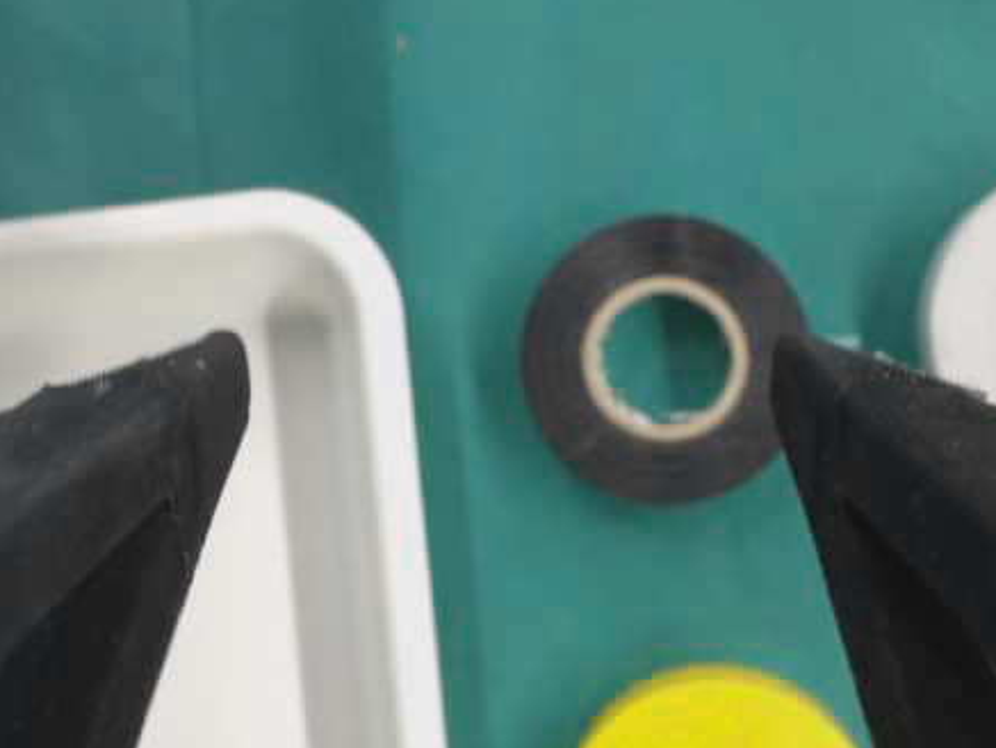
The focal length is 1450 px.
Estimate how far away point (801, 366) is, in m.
0.142
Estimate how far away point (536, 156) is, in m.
0.353
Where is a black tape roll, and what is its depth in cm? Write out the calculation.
Position in the image: (634, 258)
Opposite edges: (628, 495), (687, 221)
Apparent size = sqrt((687 - 628)^2 + (495 - 221)^2) = 280 px
Physical size: about 6.4 cm
Distance from the camera = focal length * physical size / apparent size = 1450 * 6.4 / 280 = 33.1 cm
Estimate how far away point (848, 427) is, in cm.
12.6
